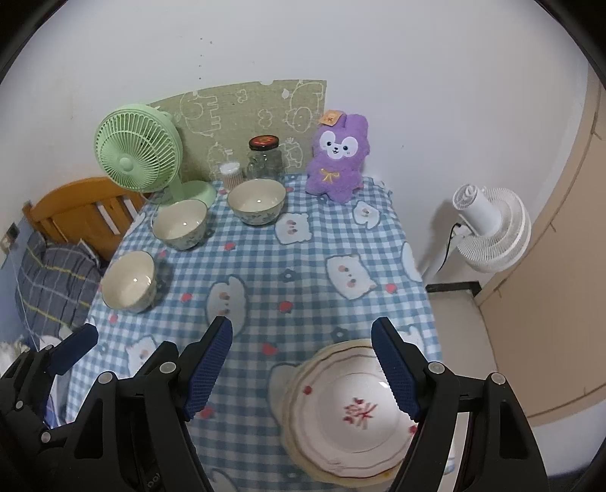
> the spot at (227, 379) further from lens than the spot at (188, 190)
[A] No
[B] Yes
A
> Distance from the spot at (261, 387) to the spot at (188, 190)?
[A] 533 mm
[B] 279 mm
A
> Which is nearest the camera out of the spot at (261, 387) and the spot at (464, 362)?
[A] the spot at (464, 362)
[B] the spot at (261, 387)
B
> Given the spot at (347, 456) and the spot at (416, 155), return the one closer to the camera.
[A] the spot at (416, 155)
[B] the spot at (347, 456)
B
